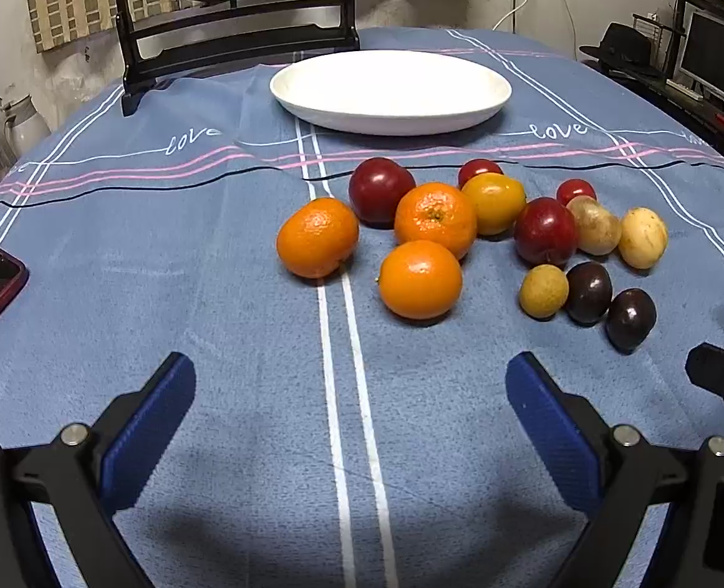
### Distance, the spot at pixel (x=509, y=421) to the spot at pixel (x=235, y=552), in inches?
4.6

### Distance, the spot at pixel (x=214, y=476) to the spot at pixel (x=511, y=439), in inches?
4.6

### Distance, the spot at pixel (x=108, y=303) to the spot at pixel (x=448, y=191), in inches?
8.1

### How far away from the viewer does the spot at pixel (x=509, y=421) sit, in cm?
14.6

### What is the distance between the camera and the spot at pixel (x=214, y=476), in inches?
5.1

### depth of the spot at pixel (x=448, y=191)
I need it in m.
0.196

